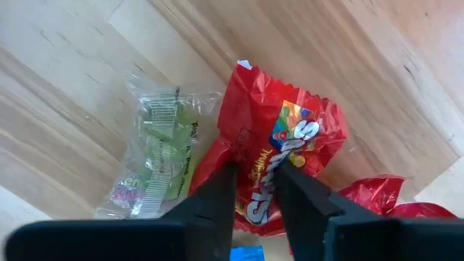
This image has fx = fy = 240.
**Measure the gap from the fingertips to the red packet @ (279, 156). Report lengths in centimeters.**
My estimate: 2.0 centimeters.

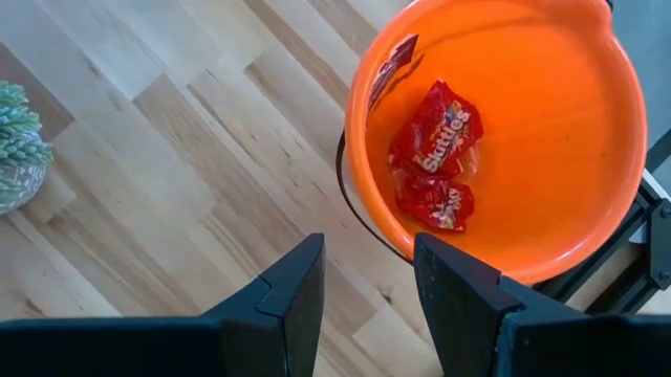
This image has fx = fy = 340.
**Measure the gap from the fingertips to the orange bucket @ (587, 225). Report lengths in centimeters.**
My estimate: 15.5 centimeters.

